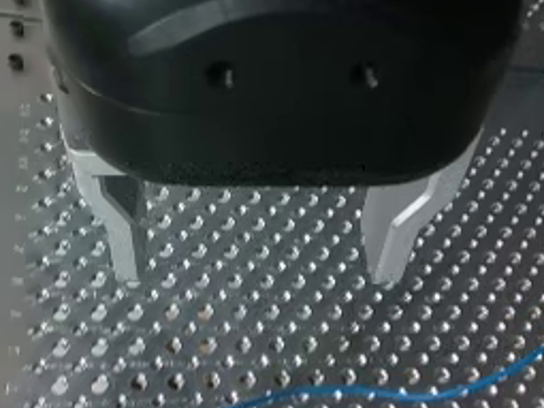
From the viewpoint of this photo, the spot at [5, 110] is 39 centimeters away.
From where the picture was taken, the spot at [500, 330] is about 42 centimeters away.
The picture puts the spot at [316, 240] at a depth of 42 centimeters.
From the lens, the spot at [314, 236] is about 42 centimeters away.
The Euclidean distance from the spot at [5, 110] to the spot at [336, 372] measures 26 centimeters.
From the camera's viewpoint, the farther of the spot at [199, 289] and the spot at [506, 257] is the spot at [506, 257].
